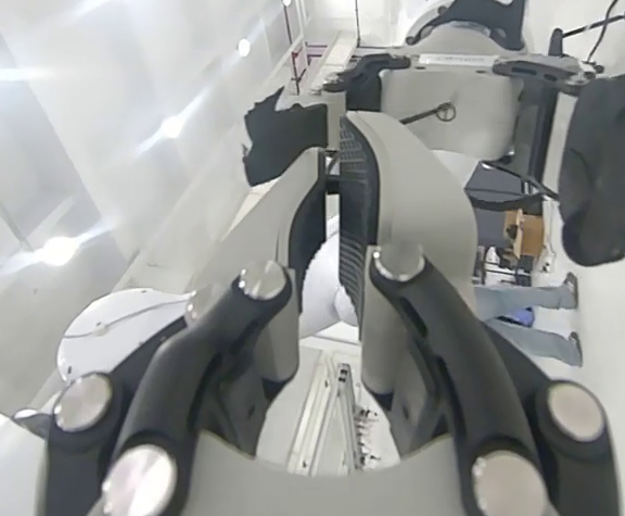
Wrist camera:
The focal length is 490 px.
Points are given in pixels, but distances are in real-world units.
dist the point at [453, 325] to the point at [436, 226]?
About 2.3 cm.
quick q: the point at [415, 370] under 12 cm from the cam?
Yes.
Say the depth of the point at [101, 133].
About 495.1 cm.
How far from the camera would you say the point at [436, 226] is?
About 9.6 cm.
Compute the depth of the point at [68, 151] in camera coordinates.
About 470.4 cm.
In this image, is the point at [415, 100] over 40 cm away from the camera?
No.
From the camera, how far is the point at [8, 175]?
About 448.0 cm.
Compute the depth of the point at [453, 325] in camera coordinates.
About 8.0 cm.
